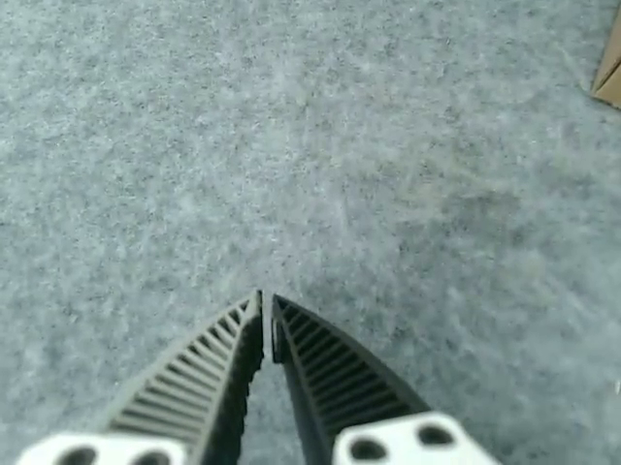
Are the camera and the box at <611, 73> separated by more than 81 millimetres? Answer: yes
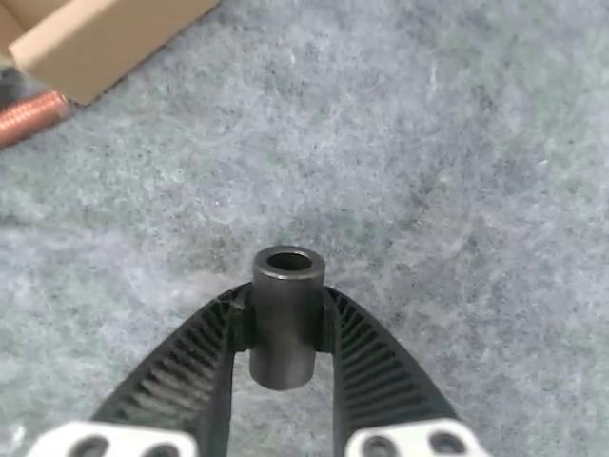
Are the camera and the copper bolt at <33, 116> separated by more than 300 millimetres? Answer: no
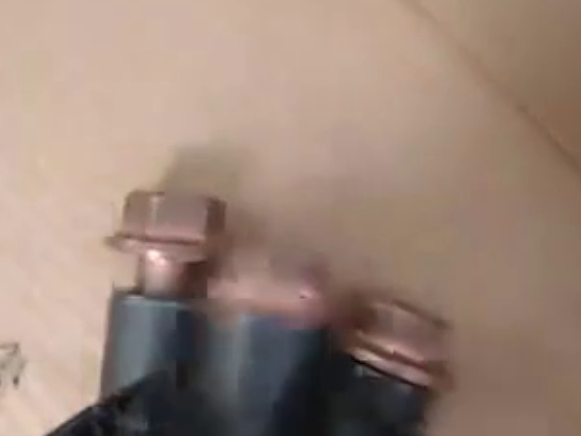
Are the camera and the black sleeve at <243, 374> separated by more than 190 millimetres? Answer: no
